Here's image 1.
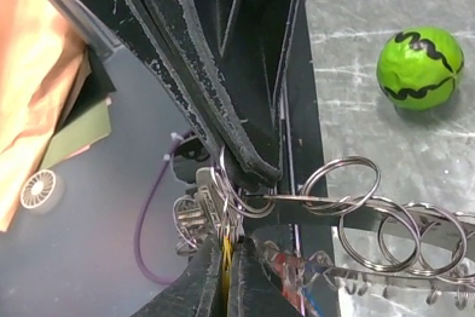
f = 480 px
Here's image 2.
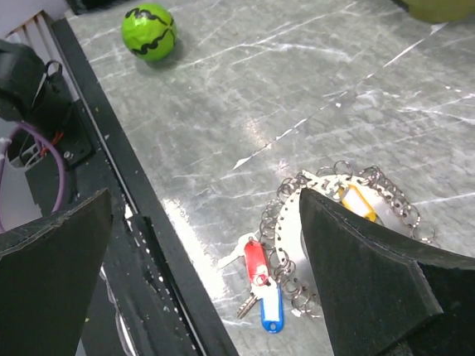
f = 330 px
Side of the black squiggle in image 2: left.
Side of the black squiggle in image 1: right.
